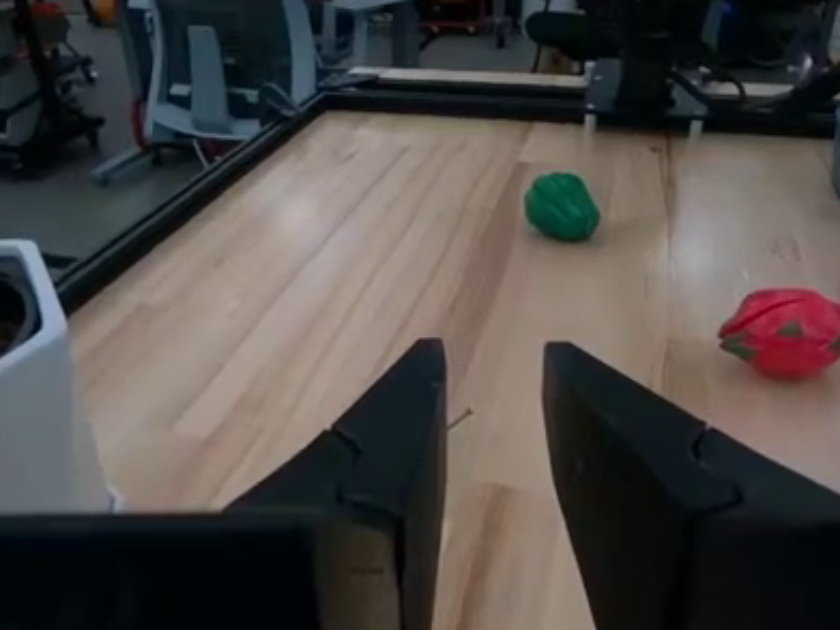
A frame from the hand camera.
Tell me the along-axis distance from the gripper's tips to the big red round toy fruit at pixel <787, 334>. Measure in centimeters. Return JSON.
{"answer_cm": 23.4}
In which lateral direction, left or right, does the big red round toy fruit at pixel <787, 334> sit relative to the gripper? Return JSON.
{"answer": "right"}
